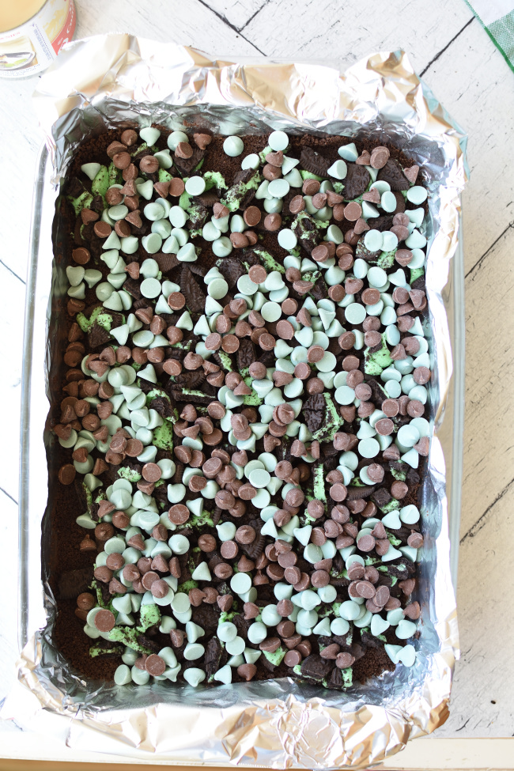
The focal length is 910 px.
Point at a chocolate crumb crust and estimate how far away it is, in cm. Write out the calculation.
Pixel: (233, 415)
Endpoints: (229, 680), (245, 138)
Apparent span = √((245 − 229)² + (680 − 138)²) = 542 px
Actual span ≈ 30.5 cm
Distance = focal length × actual span ÷ apparent span = 910 × 30.5 ÷ 542 = 51.2 cm
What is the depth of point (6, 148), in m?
0.543
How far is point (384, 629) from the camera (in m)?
0.505
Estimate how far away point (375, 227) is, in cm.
51.7
